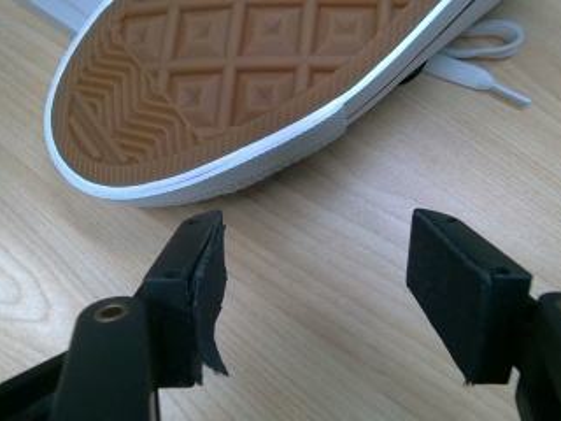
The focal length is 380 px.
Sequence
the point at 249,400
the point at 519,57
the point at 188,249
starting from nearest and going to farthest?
the point at 188,249 → the point at 249,400 → the point at 519,57

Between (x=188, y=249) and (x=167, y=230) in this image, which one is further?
(x=167, y=230)

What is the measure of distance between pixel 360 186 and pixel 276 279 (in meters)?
0.055

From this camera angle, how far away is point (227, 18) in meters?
0.129

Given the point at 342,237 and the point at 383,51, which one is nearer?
the point at 383,51

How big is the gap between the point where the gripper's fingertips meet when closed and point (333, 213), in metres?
0.054

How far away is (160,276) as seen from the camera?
0.230ft

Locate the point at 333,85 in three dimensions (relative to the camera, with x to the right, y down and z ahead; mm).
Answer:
(17, -39, 118)

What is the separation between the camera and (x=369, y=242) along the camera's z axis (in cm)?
16.1

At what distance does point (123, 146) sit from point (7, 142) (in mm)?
79

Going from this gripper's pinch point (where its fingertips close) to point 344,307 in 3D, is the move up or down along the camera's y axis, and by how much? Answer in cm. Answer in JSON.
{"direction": "down", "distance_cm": 3.3}

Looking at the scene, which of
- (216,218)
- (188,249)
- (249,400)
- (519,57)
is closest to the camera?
(188,249)

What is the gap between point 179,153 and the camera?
124 millimetres

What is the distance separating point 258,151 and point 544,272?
0.133m

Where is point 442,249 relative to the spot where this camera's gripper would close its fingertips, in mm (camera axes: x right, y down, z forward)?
(26, 2, -27)

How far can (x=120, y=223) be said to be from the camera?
160mm

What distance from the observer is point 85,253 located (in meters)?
0.156

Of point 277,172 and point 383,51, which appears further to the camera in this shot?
point 277,172

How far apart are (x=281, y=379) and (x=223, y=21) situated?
130 millimetres

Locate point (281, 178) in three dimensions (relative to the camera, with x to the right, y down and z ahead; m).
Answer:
(0.000, -0.014, 0.169)

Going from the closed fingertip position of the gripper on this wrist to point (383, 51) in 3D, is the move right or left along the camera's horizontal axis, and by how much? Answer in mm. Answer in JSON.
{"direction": "right", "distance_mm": 22}

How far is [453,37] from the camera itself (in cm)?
14.4

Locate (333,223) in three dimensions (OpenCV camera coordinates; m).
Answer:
(0.023, 0.006, 0.163)

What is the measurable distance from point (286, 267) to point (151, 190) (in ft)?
0.204

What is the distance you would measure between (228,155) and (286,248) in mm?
54

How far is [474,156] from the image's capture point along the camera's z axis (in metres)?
0.175

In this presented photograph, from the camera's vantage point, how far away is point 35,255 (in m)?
0.155
